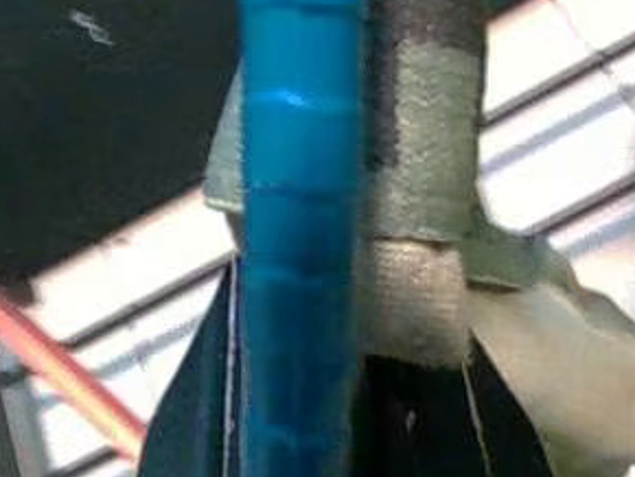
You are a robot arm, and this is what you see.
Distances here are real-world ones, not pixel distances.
how far apart point 318,239 and point 274,66
Reply in plain English.
The Euclidean distance from point 318,239 to point 274,66 measures 0.012 meters.
how far away is point 633,29 from the camera in this shot
Reply in plain English.
The estimated depth of point 633,29 from the camera is 0.814 meters.
What distance is point 274,66 from the camera at? Reply in plain English.
The distance from the camera to point 274,66 is 0.060 meters.
Depth to point 601,16, please. Reply in plain English.
The distance between the lens and point 601,16 is 0.824 meters.
What is the true 3D distance from point 601,16 to point 255,57? Reply in plain English.
A string stretched from point 601,16 to point 255,57 would measure 0.832 meters.
If I'm looking through this camera, how far away is point 314,198? Reply in plain English.
The estimated depth of point 314,198 from the camera is 0.062 meters.
From the camera, how far is point 318,239? Reply in plain English.
The photo places point 318,239 at a depth of 0.062 meters.
